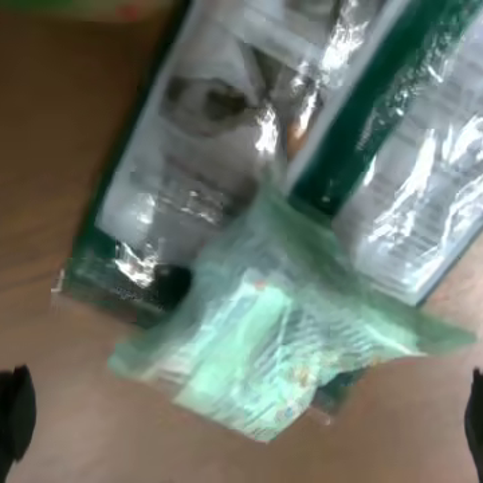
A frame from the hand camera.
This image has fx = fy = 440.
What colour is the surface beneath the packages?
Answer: Brown
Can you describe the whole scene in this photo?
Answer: Shiny plastic packages lie on a brown surface, with a crumpled, partly see-through packet in front of larger glossy ones that have printed panels. Dark gripper tips show at the left and right edges. Part of another object is just visible at the top left.
Which side of the fingers is the pale green crinkled plastic pouch seen at column 271, row 334 on, and how far over?
Answer: right by 0.010 m
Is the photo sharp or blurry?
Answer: Blurry
I'd like the distance from the camera to the pale green crinkled plastic pouch seen at column 271, row 334.
Answer: about 0.144 m
